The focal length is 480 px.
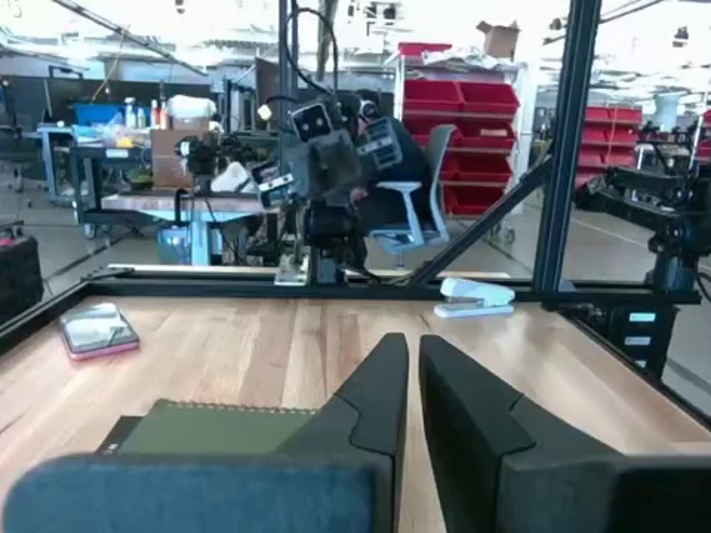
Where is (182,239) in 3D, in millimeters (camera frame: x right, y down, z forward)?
(-874, -139, 2468)

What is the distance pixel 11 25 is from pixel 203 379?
5360 millimetres

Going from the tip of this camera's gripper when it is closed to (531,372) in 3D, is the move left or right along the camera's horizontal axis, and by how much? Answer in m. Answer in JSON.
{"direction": "right", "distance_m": 0.190}

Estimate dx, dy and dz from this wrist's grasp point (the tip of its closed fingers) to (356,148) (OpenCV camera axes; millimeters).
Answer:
(-13, -158, 458)

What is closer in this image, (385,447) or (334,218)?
(385,447)

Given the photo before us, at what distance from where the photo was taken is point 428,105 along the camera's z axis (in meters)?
3.935

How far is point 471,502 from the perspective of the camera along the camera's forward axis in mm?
68

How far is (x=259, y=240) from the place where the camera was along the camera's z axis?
10.806ft

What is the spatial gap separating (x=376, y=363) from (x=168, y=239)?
8.807ft

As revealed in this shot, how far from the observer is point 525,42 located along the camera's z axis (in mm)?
4316

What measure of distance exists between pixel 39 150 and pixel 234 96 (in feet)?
7.901

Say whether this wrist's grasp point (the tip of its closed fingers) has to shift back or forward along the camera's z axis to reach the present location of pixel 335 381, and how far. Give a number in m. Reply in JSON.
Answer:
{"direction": "forward", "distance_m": 0.404}

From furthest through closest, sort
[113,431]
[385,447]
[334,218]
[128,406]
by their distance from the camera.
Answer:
[334,218], [128,406], [113,431], [385,447]

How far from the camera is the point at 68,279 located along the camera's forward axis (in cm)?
305.5

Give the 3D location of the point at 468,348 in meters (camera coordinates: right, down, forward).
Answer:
(0.144, 0.104, 0.604)

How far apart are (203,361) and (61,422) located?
0.495 feet

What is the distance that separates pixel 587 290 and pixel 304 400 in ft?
1.787

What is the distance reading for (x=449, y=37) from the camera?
438.3 cm

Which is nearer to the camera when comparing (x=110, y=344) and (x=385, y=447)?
(x=385, y=447)

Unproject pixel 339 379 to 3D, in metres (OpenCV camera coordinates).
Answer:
(-0.016, 0.122, 0.517)

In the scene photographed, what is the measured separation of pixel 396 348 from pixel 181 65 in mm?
5055

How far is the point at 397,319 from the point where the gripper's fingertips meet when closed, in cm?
58.6

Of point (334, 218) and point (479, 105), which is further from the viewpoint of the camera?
point (479, 105)

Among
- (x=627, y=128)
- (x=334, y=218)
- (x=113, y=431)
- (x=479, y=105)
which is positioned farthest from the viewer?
(x=627, y=128)

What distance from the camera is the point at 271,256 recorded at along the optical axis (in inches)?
132.54

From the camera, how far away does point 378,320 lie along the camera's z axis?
68.1cm

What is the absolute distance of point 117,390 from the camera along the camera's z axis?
0.479 metres
